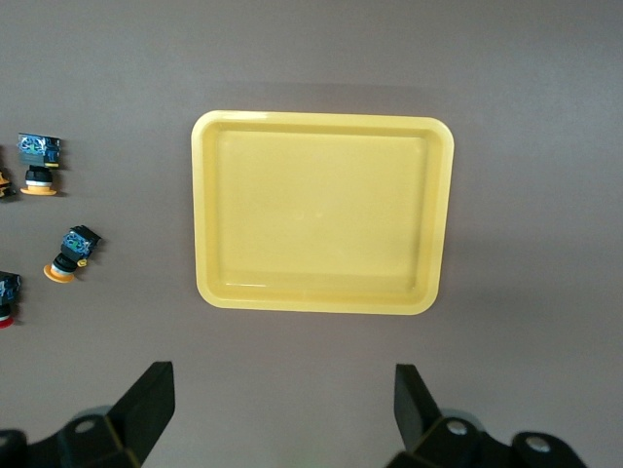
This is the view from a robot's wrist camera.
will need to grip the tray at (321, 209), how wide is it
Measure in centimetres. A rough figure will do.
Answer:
The true width of the tray at (321, 209) is 33 centimetres.
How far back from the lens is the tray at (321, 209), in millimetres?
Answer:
The estimated depth of the tray at (321, 209) from the camera is 521 millimetres.
